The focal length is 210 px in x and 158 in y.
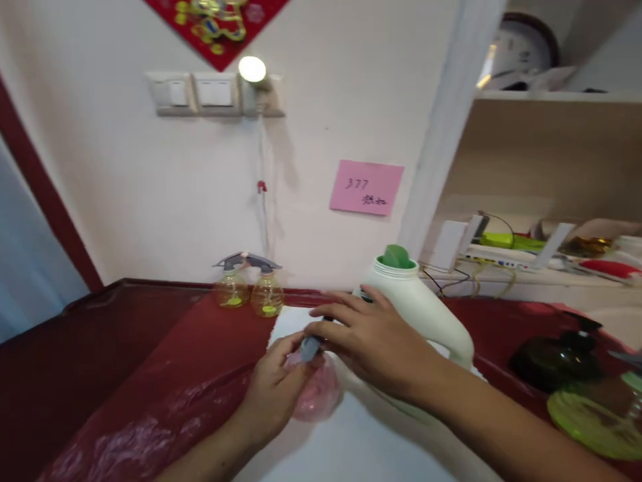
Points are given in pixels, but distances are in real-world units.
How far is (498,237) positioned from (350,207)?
2.406ft

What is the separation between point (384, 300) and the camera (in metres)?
0.255

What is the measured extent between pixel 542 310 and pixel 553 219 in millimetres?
666

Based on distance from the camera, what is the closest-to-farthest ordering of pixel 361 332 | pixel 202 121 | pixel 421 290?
1. pixel 361 332
2. pixel 421 290
3. pixel 202 121

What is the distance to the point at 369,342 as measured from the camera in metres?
0.195

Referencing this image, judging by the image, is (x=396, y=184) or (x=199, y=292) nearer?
(x=396, y=184)

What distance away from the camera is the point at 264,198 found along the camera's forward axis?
18.25 inches

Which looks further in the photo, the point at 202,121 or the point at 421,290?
the point at 202,121

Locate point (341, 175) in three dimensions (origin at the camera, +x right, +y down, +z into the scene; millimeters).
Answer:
(43, -190, 466)

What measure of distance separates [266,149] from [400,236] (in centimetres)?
40.2

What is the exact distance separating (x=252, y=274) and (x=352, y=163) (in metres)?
0.454

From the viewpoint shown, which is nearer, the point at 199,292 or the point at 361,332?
the point at 361,332

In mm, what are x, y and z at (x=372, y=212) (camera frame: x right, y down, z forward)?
(118, -88, 501)

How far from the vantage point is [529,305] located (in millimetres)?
639

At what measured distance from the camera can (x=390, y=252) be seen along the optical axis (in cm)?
29.1

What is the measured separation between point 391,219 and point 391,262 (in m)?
0.257

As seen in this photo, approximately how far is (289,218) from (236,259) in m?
0.183

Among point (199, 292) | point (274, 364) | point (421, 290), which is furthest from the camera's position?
point (199, 292)

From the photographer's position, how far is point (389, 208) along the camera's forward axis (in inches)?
19.65

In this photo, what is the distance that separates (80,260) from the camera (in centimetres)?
52.9

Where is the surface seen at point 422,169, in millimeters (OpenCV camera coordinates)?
(211, -197, 463)

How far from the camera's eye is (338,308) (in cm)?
23.9

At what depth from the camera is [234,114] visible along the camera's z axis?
0.394m
